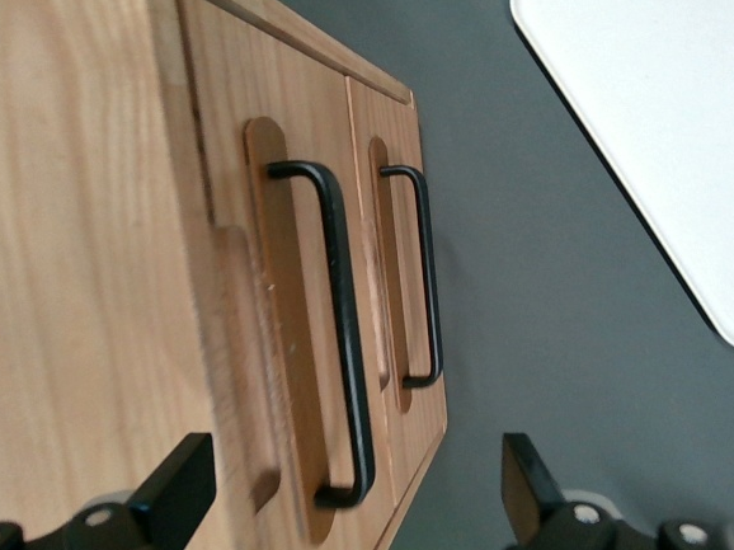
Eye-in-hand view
(1) How far off is the matching handle at [426, 275] from whoever took this picture?
Solution: 14.4 in from the camera.
(2) For this image, determine the depth of the bottom drawer at [398, 275].
Solution: Somewhere near 14.8 in.
(3) distance from camera to the point at [666, 144]?
Solution: It's 15.6 in away.
(4) What's the 3D distance the matching handle at [426, 275] to the point at [696, 527]?
Solution: Around 11.2 in.
(5) What is the distance between the camera and the point at [469, 541]?
Solution: Roughly 20.9 in.
(6) Which sits closer to the camera, the point at [229, 371] or the point at [696, 527], in this frame?
Solution: The point at [696, 527] is in front.
(7) From the camera's point of view, which is nearer: the point at [457, 507] or the point at [635, 353]?
Solution: Should be the point at [635, 353].
